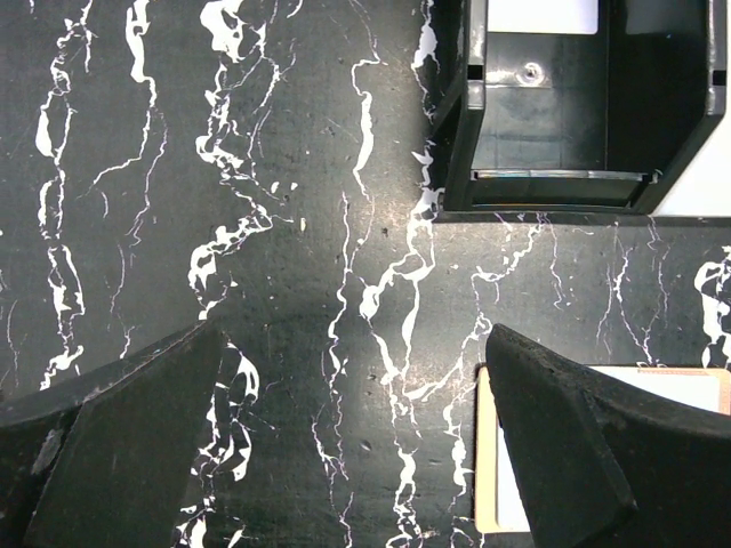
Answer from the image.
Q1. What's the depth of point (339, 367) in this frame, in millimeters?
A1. Depth: 279 mm.

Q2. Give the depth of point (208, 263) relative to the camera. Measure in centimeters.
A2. Looks like 27.7 cm.

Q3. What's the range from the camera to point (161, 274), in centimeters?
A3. 27.6 cm, roughly.

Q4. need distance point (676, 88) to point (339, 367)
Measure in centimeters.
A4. ~23.7 cm

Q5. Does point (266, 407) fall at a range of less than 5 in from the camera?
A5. no

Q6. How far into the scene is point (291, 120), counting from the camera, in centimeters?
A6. Somewhere near 27.5 cm.

